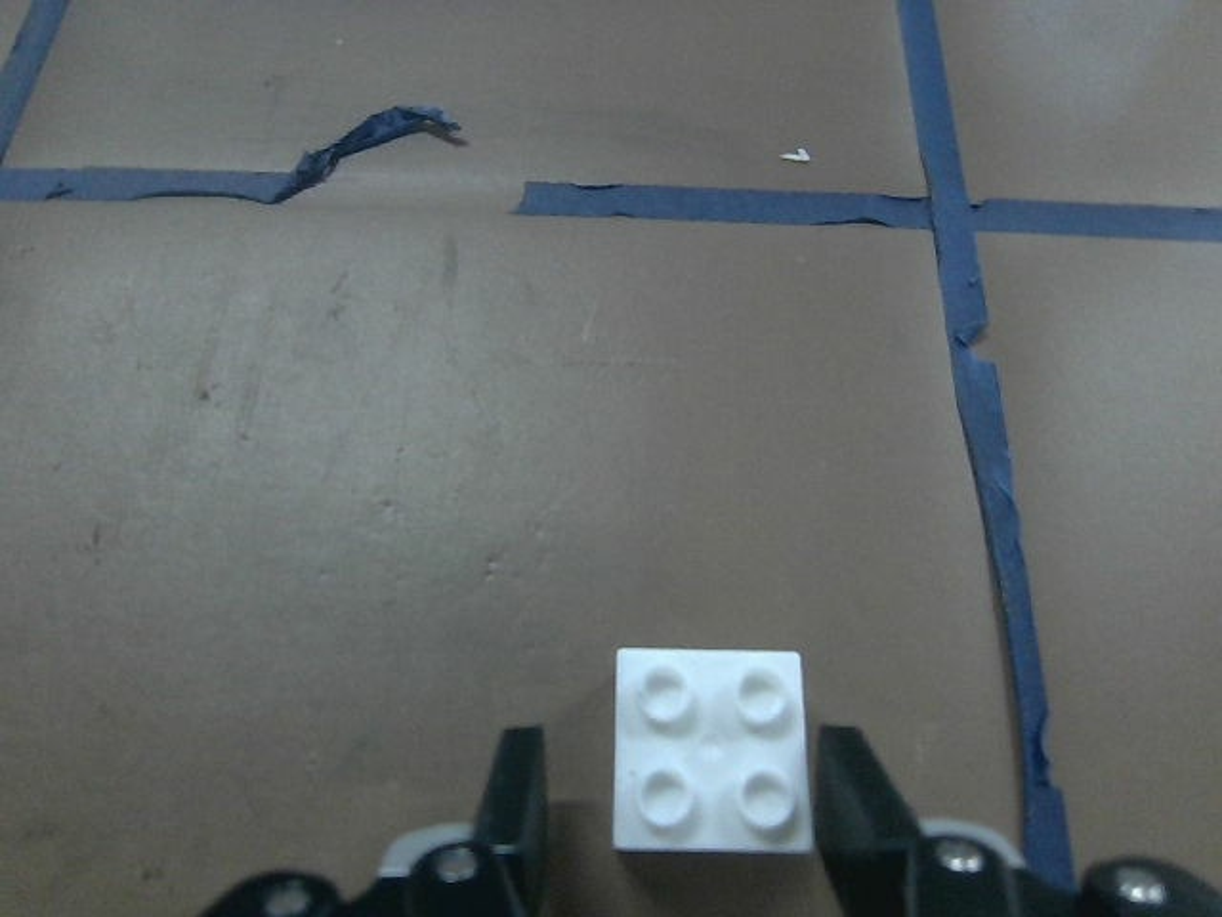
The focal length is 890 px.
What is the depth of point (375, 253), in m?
0.210
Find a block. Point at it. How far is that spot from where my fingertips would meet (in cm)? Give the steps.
Where the fingertips would meet: pixel (680, 778), depth ≈ 16.0 cm
Block: pixel (711, 721), depth ≈ 14.6 cm
Ahead = object depth − fingertip depth = 14.6 − 16.0 = -1.4 cm
Right of the fingertips ≈ 0.4 cm
Down from the fingertips ≈ -1.4 cm
Total distance = √(ahead² + right² + down²) = √((-1.4)² + 0.4² + (-1.4)²) = 2.0 cm
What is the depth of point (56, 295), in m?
0.204
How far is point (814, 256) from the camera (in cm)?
21.0
